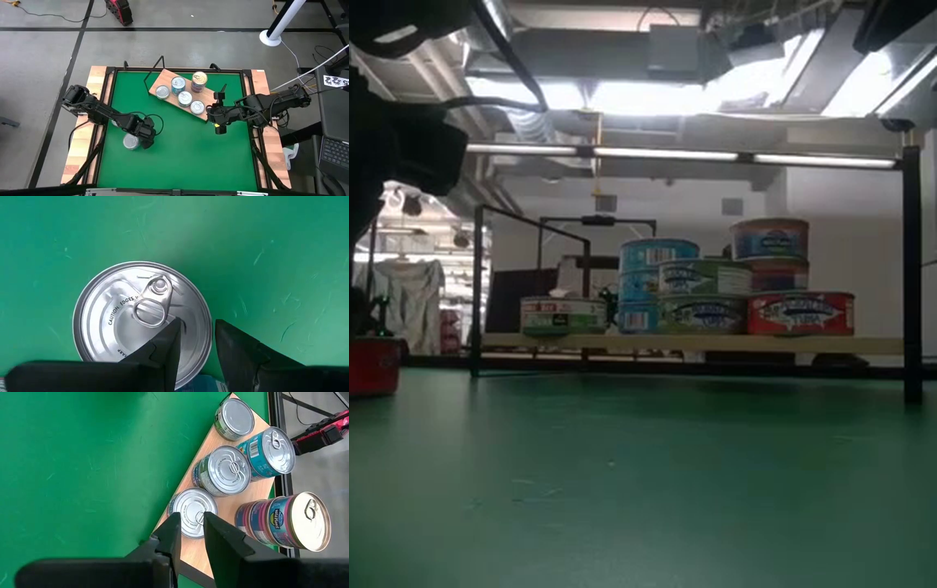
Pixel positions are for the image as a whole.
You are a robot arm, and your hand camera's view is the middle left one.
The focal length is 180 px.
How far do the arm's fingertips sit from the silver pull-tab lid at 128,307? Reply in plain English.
Straight-line range from the fingertips to the silver pull-tab lid at 128,307: 44 mm.
